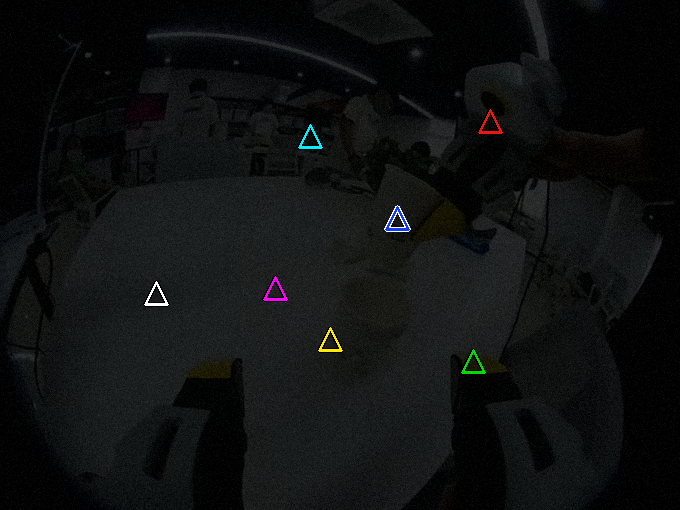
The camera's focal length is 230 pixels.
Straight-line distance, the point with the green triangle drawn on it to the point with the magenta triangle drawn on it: 12.5 in.
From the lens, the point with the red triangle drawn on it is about 5.3 in away.
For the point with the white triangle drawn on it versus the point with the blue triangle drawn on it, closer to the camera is the point with the blue triangle drawn on it.
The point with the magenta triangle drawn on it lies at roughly 13.8 in from the camera.
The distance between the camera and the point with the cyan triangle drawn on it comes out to 171.8 in.
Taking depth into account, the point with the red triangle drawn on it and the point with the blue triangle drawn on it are 4.8 in apart.
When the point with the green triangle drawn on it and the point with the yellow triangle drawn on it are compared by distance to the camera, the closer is the point with the green triangle drawn on it.
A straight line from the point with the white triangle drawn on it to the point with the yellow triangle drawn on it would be 11.2 in long.
